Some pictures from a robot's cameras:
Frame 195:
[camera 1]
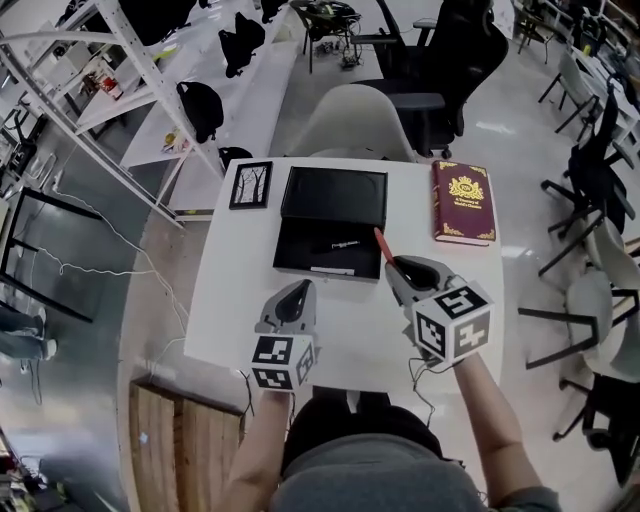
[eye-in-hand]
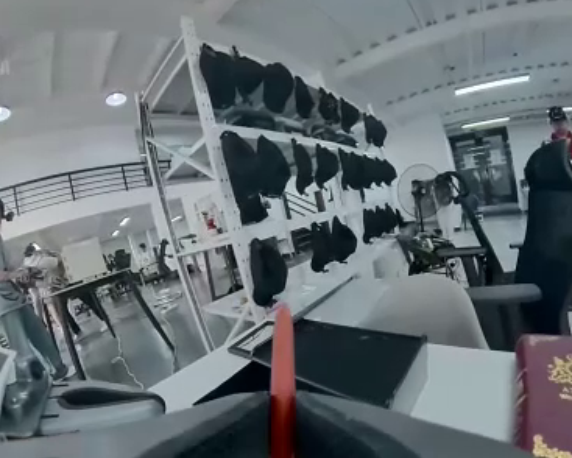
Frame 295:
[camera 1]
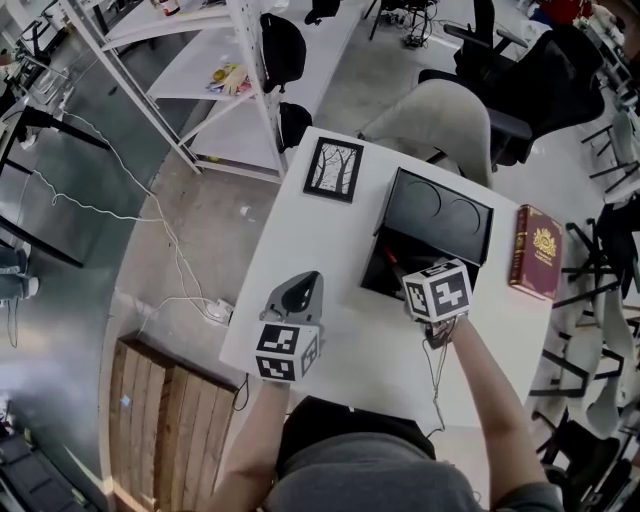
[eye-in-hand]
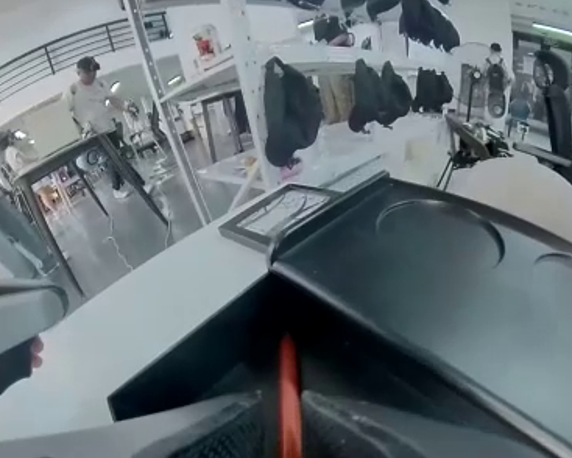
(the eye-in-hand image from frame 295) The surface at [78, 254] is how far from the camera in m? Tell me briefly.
Somewhere near 1.73 m.
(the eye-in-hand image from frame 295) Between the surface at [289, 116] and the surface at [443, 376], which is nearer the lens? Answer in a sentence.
It looks like the surface at [443, 376] is nearer.
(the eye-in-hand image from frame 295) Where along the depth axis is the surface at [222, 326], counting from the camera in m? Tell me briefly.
About 0.13 m.
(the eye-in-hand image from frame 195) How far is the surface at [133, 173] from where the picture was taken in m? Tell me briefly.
About 6.05 m from the camera.
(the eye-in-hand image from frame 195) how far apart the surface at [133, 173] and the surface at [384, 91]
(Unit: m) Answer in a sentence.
It's about 6.37 m.
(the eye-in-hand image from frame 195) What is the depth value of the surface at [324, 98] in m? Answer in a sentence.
That's 1.44 m.
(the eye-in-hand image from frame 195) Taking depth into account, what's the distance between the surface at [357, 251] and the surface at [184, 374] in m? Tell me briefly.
About 1.33 m, straight-line.
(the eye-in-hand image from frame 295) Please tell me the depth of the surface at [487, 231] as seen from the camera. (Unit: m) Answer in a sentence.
That's 0.13 m.
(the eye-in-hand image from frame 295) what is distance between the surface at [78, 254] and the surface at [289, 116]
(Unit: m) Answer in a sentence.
It comes to 2.28 m.
